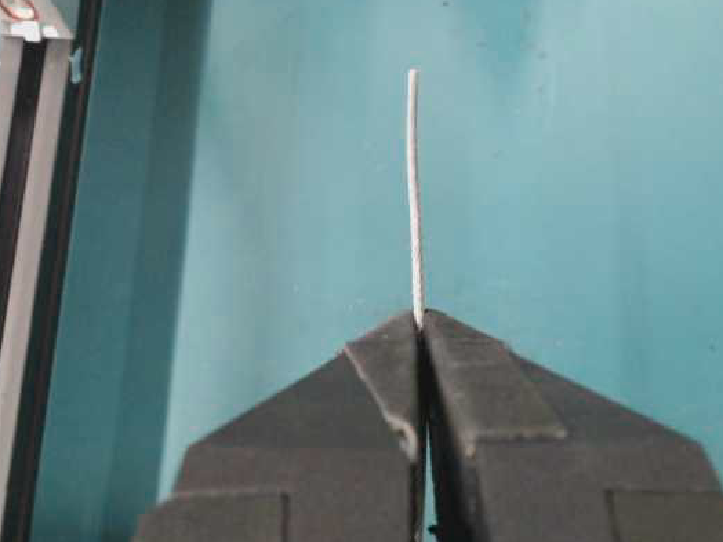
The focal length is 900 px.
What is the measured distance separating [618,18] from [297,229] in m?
0.124

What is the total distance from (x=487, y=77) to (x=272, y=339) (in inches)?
4.17

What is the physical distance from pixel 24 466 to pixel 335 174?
0.395ft

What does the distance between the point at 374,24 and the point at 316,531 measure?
237 mm

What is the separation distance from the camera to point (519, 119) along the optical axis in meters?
0.280

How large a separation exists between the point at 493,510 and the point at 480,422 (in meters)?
0.016

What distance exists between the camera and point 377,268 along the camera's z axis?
26.7 centimetres

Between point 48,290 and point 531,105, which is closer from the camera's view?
point 48,290

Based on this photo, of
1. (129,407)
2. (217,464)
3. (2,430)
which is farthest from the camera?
(129,407)

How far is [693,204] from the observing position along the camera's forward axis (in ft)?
0.895

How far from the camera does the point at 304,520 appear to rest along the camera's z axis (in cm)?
7.2

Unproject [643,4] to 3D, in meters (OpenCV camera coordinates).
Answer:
(0.091, -0.085, 0.289)

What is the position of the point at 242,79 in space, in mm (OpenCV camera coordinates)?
(-37, -59, 281)

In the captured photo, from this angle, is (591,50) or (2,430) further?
(591,50)

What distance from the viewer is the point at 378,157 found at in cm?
27.6

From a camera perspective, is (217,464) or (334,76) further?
(334,76)

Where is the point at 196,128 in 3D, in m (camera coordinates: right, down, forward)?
(-0.050, -0.043, 0.277)

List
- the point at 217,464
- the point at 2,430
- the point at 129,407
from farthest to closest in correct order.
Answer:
the point at 129,407 > the point at 2,430 > the point at 217,464

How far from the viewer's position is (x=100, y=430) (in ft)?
0.831

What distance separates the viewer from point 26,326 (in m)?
0.223

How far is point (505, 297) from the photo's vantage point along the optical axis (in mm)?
265

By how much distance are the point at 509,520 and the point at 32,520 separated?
188 millimetres

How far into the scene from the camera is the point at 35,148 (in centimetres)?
23.6
